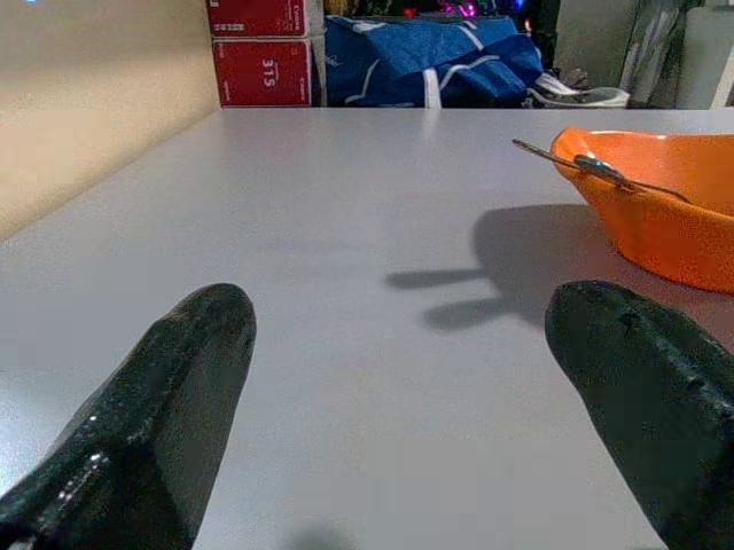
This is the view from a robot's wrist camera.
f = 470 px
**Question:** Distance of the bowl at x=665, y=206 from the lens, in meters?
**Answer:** 0.220

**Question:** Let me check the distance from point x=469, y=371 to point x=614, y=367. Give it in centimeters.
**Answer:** 12.2

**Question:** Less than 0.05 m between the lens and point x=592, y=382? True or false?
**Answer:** false

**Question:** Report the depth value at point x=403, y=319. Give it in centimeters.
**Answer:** 23.2

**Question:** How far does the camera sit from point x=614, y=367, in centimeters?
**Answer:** 7.9

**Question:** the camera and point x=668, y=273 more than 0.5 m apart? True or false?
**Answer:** false

